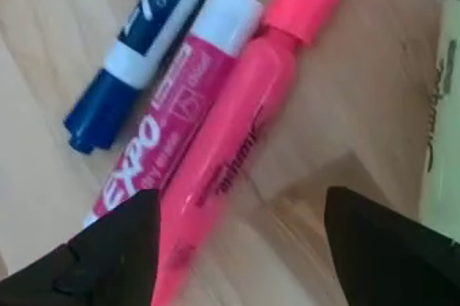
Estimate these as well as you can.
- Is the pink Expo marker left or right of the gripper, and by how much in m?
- left: 0.019 m
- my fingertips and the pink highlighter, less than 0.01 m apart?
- no
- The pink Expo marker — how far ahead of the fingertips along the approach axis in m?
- 0.032 m
